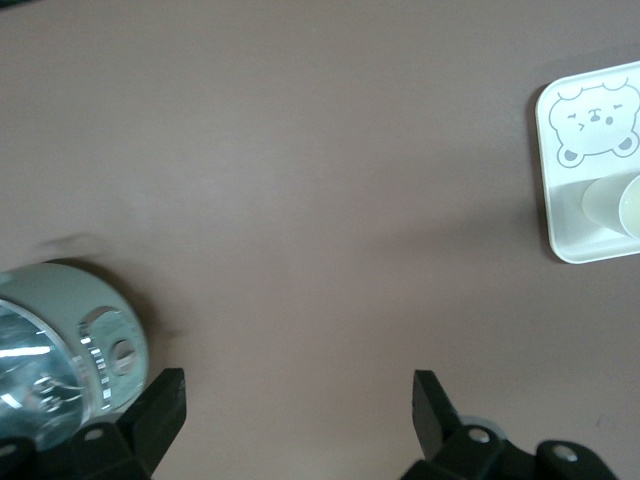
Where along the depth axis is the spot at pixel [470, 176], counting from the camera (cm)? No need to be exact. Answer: about 48 centimetres
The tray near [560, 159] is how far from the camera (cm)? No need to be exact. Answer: about 46 centimetres
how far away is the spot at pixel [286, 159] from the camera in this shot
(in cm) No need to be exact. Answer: about 49 centimetres
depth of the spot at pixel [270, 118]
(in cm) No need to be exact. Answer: about 48 centimetres
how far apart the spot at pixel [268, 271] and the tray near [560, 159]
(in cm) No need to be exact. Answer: about 39 centimetres
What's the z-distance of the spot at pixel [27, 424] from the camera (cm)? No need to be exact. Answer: about 50 centimetres
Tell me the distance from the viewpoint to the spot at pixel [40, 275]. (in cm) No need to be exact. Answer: about 46 centimetres
